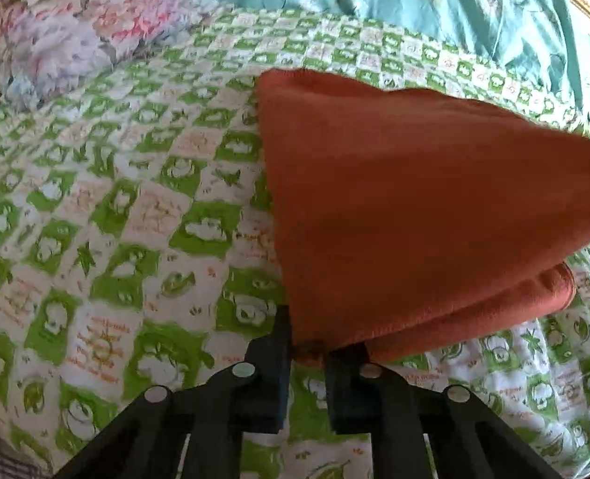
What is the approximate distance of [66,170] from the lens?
188 millimetres

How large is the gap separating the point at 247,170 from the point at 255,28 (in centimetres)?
37.9

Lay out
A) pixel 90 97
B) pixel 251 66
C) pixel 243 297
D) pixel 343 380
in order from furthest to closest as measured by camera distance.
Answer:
pixel 251 66 → pixel 90 97 → pixel 243 297 → pixel 343 380

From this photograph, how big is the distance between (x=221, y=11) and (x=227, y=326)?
58.7 centimetres

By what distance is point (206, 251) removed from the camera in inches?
6.28

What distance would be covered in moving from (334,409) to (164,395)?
0.155ft

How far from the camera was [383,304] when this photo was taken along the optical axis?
104 millimetres

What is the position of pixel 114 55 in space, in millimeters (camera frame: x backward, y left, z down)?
(-307, 279, -280)

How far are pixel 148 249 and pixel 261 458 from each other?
0.127 meters

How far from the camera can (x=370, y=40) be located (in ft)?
1.364

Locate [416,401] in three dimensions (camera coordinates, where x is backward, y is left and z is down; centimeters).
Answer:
(-6.7, -3.4, 4.6)

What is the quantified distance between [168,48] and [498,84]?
0.635 metres

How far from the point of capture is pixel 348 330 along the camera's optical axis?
0.100m

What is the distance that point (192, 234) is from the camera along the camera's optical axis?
0.543 feet

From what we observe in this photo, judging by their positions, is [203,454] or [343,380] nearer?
[203,454]

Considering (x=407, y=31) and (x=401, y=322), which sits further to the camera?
(x=407, y=31)

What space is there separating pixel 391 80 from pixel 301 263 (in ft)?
1.226

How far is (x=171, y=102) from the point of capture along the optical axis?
268 millimetres

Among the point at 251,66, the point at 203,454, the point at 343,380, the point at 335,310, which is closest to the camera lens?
the point at 203,454

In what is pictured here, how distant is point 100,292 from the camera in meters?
0.132

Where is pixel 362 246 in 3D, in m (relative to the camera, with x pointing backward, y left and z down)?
(-0.126, -0.030, 0.003)

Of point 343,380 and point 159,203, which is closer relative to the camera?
point 343,380

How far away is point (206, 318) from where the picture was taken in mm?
134
